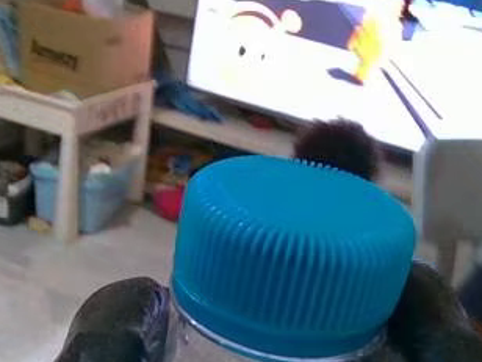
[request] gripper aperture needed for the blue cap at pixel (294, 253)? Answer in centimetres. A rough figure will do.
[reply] 3 centimetres
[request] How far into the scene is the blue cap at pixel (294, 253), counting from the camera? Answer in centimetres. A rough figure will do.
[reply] 7 centimetres
